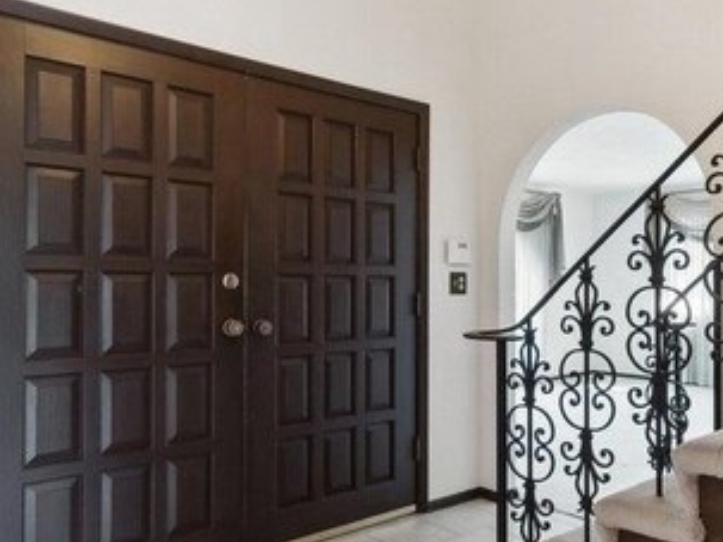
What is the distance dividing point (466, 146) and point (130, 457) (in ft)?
7.42

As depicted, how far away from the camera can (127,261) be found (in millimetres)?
2759

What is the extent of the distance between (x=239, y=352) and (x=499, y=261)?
1.50 metres

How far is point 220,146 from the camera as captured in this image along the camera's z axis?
2966mm

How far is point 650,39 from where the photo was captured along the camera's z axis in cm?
292

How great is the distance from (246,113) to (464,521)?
225cm

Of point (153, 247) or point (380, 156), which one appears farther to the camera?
point (380, 156)

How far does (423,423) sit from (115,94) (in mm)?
2100

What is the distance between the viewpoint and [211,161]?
9.66 ft

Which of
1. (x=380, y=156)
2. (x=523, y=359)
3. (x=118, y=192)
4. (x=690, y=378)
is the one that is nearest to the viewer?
(x=523, y=359)

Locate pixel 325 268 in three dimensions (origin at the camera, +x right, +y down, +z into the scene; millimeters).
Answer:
(-144, -13, 3268)

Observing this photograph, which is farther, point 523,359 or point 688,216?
point 688,216

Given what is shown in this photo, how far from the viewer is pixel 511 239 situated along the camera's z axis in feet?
12.3

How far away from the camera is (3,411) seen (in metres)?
2.56

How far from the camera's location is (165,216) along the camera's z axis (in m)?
2.84

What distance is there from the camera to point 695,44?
2739mm

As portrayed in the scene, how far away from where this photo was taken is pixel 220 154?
2.97 m

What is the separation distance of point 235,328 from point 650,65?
7.14 ft

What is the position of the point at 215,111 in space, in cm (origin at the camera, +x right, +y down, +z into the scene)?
(-58, -67, 296)

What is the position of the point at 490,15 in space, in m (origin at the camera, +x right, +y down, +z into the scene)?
(0.73, -1.43, 3.71)

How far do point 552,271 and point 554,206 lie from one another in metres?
0.86

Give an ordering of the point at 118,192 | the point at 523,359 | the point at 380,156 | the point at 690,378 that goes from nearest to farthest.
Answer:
the point at 523,359 → the point at 118,192 → the point at 380,156 → the point at 690,378
